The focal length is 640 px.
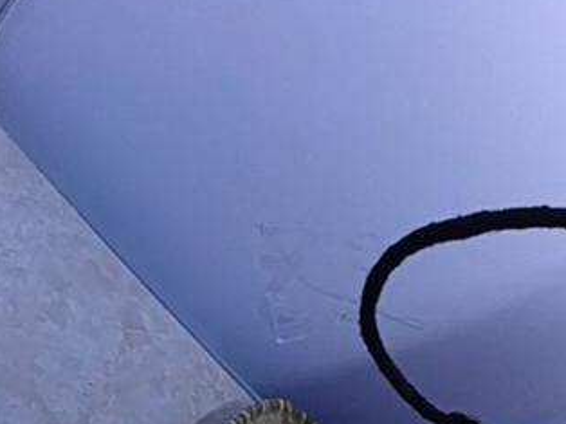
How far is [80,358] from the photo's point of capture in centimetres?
46.4

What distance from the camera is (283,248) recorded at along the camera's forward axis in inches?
26.03

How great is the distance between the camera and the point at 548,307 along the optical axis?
0.588 metres

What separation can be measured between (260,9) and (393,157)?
0.673 ft

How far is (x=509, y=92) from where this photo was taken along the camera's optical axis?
58.1 cm

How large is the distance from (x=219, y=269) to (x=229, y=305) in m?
0.041

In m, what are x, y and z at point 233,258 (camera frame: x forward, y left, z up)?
(0.678, 0.053, -0.050)

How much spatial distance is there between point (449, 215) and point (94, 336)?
0.349 metres

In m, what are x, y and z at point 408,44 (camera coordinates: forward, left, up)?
(0.604, -0.122, 0.165)

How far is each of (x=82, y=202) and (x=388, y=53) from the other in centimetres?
38.5

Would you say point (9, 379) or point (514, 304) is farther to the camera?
point (514, 304)

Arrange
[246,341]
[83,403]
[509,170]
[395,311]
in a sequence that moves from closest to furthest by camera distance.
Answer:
[83,403], [509,170], [395,311], [246,341]

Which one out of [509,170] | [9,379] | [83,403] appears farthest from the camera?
[509,170]

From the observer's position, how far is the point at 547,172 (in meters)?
0.578

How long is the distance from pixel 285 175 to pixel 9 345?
33.3 centimetres

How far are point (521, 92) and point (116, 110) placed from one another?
0.432 meters

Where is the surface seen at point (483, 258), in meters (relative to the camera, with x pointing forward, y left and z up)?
(0.604, -0.197, -0.043)

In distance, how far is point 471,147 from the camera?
23.51 inches

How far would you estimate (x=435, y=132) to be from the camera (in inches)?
23.86

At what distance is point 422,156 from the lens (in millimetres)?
612

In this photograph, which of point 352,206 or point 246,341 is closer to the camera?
point 352,206

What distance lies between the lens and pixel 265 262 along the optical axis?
2.195ft

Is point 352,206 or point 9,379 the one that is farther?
point 352,206
